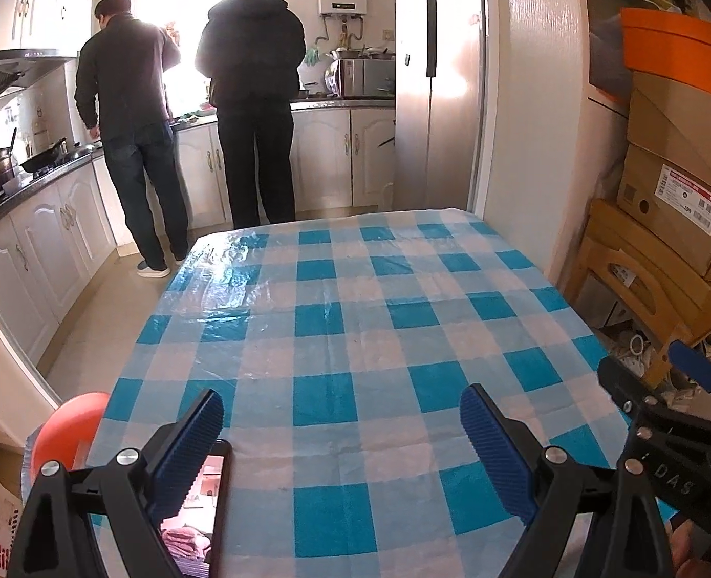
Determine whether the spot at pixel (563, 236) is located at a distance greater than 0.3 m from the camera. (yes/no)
yes
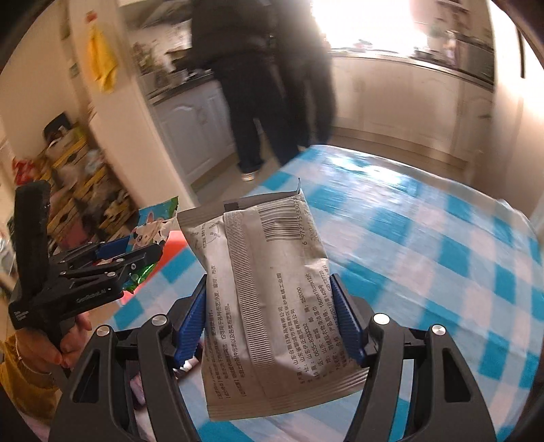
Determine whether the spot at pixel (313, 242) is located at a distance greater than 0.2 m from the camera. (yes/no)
no
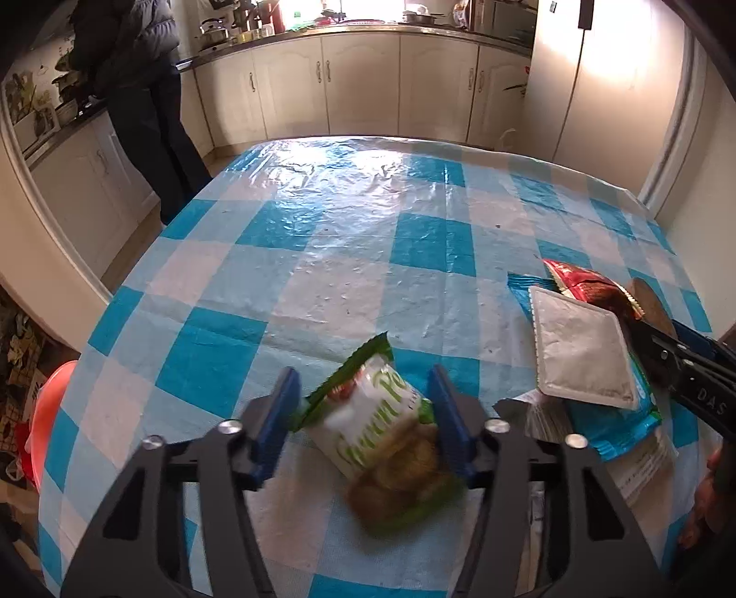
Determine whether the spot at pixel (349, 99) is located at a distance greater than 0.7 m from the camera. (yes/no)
yes
